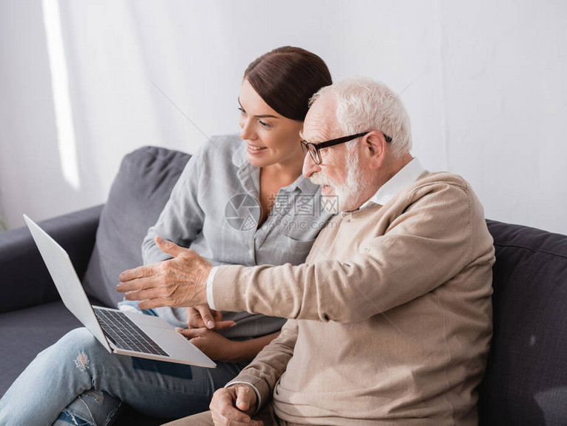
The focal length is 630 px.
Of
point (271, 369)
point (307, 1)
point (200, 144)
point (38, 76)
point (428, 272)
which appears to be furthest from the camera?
point (38, 76)

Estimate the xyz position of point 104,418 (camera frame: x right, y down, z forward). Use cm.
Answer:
(-39, 45, 138)

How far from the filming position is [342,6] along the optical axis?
1.85 meters

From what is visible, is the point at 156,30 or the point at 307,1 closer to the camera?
the point at 307,1

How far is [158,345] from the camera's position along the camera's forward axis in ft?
4.48

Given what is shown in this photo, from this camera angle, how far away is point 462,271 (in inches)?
45.6

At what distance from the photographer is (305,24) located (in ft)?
6.44

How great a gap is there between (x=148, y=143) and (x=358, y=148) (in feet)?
5.18

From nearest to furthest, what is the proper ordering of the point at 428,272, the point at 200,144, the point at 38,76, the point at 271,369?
1. the point at 428,272
2. the point at 271,369
3. the point at 200,144
4. the point at 38,76

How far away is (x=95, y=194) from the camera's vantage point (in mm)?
3018

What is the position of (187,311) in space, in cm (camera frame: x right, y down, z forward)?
(-24, 25, 160)

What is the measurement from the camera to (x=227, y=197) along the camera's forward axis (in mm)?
1623

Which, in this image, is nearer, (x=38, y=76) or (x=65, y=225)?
(x=65, y=225)

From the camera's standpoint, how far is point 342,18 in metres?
1.86

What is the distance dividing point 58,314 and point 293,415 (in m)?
1.07

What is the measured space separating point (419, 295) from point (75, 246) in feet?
4.71

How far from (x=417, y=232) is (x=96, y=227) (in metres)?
1.46

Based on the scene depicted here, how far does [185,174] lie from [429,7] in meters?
0.78

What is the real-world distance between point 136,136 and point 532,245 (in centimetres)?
184

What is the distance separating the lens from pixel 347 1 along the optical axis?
1.84m

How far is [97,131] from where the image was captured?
2.89 m

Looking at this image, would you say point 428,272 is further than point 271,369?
No

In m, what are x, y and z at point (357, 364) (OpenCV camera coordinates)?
(0.14, 0.28, 1.17)
